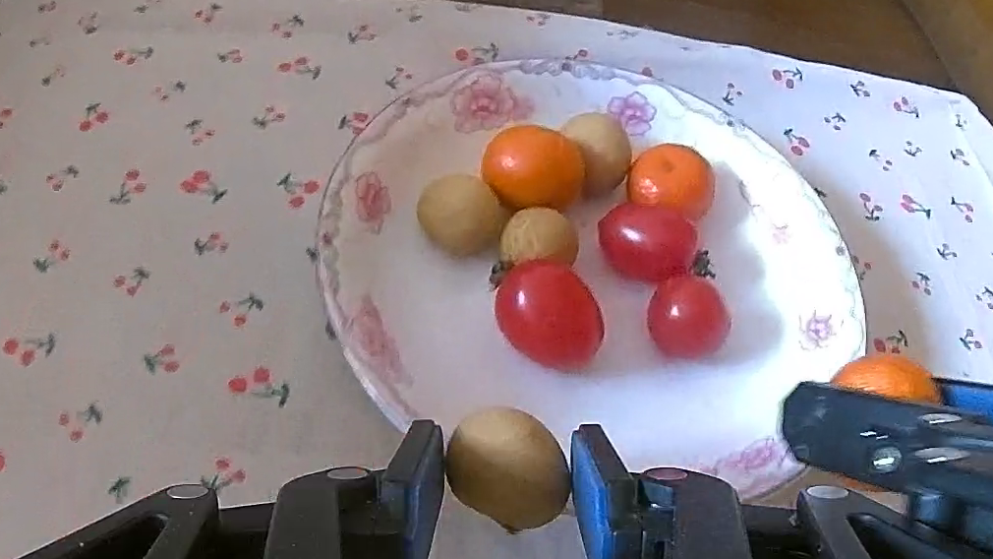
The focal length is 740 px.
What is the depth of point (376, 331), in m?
0.21
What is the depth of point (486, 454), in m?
0.14
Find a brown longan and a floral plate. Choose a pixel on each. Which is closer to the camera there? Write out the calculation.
Brown longan: pixel (509, 469), depth: about 13.7 cm
Floral plate: pixel (784, 286), depth: about 25.8 cm
Depths: 13.7 < 25.8
Answer: brown longan
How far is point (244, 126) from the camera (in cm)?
28.0
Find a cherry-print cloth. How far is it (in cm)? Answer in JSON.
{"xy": [52, 238], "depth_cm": 22.7}
